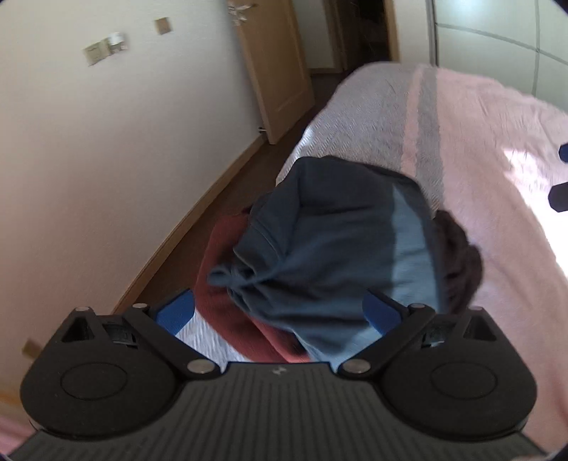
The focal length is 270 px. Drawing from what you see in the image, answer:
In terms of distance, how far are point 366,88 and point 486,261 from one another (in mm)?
518

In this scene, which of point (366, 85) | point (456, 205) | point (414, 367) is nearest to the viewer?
point (414, 367)

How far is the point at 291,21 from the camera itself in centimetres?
122.9

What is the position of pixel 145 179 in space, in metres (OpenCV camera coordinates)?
(-0.474, -0.184, 0.858)

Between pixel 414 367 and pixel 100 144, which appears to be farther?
pixel 100 144

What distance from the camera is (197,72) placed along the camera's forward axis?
3.039 feet

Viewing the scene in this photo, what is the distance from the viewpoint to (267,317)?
0.711 feet

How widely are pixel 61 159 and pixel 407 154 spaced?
0.875 meters

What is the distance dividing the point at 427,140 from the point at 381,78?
31.9 centimetres

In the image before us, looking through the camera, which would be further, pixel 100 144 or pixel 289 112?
pixel 289 112

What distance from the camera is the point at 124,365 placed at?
0.054m

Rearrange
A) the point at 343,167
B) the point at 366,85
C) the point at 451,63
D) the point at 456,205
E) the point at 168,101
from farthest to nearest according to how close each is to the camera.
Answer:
the point at 451,63, the point at 168,101, the point at 366,85, the point at 456,205, the point at 343,167

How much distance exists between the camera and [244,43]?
99.8 centimetres

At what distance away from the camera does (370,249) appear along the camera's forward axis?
0.208 meters

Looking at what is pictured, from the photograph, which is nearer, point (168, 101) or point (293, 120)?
point (168, 101)

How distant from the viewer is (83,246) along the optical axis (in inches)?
26.67

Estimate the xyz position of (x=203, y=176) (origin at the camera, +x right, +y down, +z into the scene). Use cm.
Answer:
(-32.2, -23.7, 110.3)

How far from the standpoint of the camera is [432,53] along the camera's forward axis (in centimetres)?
132.7

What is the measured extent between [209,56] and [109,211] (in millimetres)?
773

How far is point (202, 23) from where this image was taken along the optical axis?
853 mm

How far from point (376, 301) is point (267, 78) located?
1.347m

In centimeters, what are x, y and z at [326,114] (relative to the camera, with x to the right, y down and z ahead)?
(11.1, -26.3, 55.4)

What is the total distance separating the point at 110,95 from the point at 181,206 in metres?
0.535
